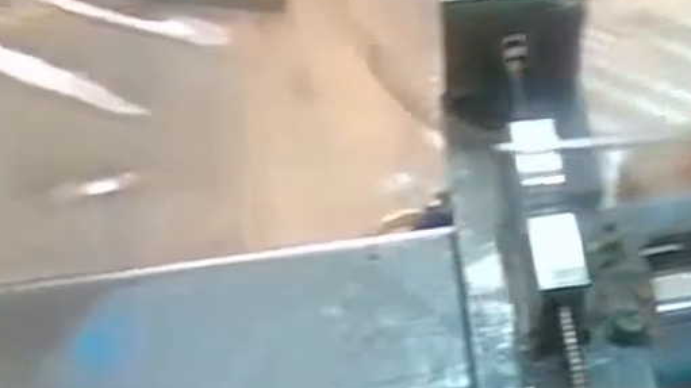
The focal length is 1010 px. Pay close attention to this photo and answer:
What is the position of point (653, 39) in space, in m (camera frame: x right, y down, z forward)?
(0.169, -0.085, 0.546)

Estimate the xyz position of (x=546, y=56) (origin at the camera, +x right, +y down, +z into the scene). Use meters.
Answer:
(0.077, -0.052, 0.382)

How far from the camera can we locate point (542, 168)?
1.117 ft

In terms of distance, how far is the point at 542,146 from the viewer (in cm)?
34.5

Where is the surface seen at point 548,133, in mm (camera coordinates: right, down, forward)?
(70, -21, 346)

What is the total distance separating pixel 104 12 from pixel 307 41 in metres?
0.11

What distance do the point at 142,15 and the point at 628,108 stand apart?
0.906 ft

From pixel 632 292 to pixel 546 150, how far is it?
0.07 meters

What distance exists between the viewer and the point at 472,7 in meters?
0.38

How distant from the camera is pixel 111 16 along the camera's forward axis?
1.927 feet

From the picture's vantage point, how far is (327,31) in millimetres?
615

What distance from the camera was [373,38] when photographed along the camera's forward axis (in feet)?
2.02

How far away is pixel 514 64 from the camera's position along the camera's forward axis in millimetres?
375

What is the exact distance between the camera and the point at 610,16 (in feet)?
1.82

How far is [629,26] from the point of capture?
552 millimetres

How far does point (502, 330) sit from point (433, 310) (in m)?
0.04
